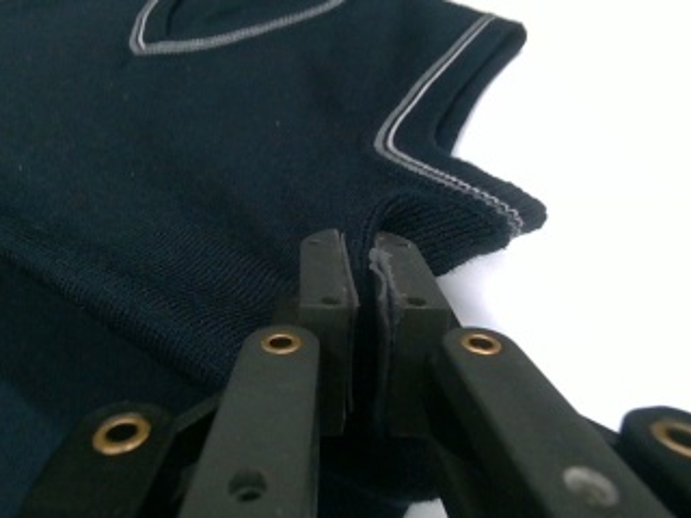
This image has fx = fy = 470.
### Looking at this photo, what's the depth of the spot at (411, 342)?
approximately 0.081 meters

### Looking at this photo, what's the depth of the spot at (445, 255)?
approximately 0.147 meters

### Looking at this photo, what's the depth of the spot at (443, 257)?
approximately 0.147 meters

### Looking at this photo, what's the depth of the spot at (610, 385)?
approximately 0.137 meters

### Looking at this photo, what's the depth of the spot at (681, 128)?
approximately 0.223 meters

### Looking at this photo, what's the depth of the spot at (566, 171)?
approximately 0.208 meters

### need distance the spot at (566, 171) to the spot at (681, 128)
approximately 0.064 meters

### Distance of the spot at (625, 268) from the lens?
approximately 0.176 meters

